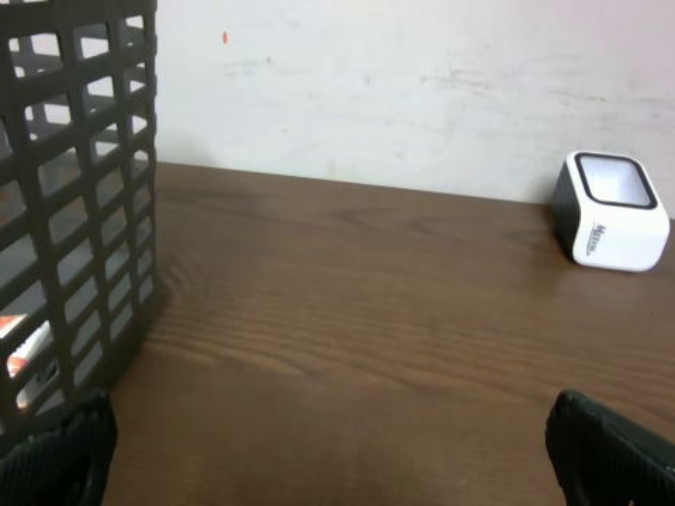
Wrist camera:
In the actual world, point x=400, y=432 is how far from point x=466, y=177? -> about 40.3 cm
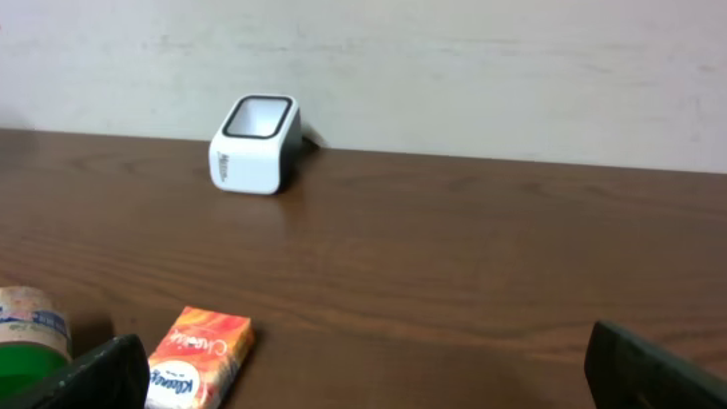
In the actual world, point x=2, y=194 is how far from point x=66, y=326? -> about 35.7 cm
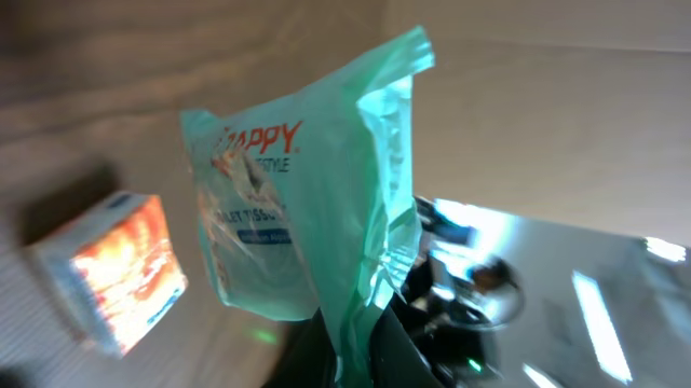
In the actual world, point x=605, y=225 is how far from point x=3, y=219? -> about 102.1 cm
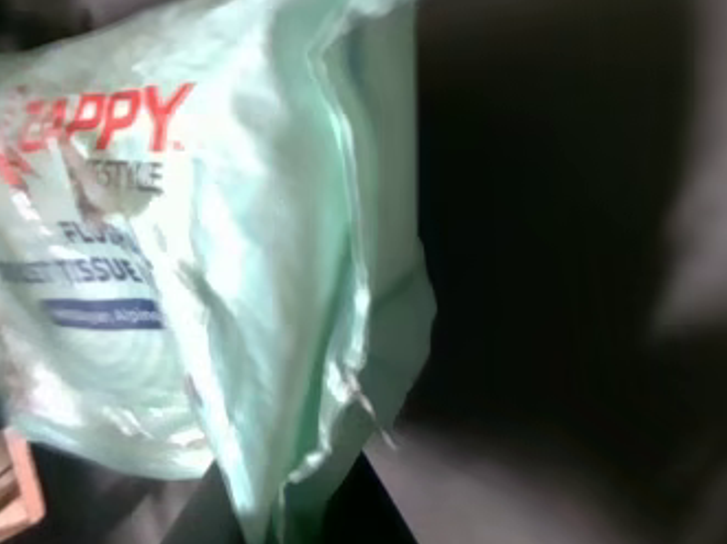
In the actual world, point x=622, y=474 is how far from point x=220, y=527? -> about 6.3 cm
